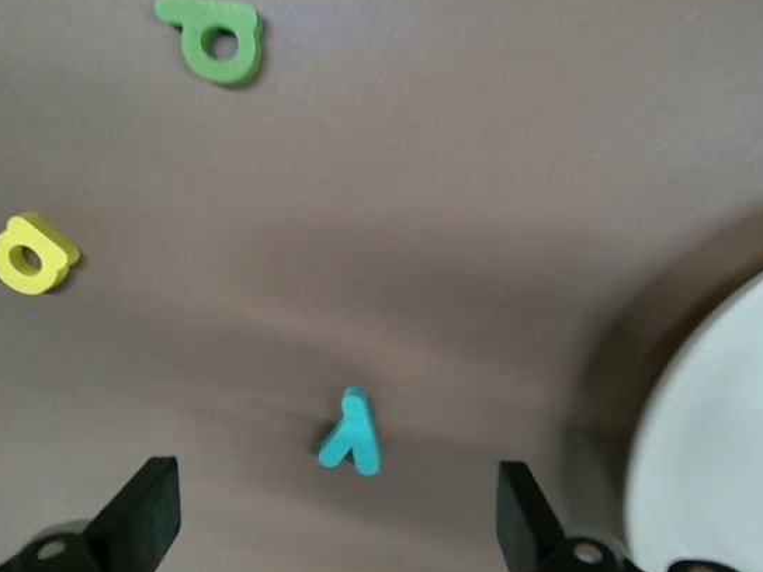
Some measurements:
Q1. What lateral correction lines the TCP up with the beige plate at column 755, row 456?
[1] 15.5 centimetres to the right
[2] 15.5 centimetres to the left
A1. [1] 15.5 centimetres to the right

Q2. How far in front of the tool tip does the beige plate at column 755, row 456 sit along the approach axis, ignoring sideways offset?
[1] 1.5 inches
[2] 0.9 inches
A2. [1] 1.5 inches

